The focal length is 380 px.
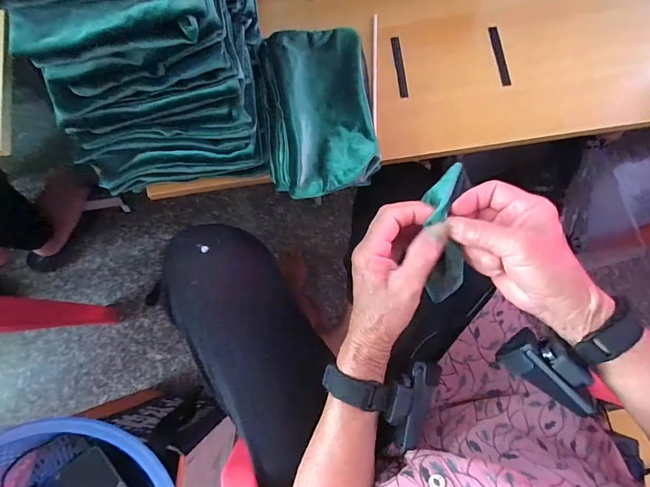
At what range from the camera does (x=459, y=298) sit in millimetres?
434

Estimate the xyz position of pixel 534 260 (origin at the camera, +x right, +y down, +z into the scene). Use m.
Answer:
(0.160, 0.013, 0.290)

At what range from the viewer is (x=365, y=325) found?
1.059ft

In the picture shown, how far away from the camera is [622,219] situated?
0.74 m

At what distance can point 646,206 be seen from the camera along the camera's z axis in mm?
905

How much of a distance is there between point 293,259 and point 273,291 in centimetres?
49.5

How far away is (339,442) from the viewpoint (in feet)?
1.06

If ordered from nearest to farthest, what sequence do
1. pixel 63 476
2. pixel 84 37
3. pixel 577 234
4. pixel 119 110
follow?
pixel 84 37
pixel 119 110
pixel 63 476
pixel 577 234

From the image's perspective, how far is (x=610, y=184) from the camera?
29.13 inches

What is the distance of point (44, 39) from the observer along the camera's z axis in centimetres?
30.1

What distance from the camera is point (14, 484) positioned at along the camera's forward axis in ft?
1.56

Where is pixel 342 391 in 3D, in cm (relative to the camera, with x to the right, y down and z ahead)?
(1.5, 13.0, 33.2)

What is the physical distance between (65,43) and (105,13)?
0.04 metres

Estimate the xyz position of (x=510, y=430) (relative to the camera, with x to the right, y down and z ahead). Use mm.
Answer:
(179, 181, 367)

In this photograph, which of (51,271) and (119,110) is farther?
(51,271)

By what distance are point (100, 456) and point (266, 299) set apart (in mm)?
295

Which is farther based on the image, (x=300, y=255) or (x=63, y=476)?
(x=300, y=255)

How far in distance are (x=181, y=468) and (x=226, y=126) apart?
1.428 feet

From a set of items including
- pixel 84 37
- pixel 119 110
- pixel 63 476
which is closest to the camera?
pixel 84 37

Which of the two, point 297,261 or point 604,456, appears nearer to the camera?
point 604,456

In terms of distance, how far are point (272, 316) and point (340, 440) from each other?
0.447 ft

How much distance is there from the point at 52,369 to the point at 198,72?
79.6 centimetres

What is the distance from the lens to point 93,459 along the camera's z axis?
45.6cm
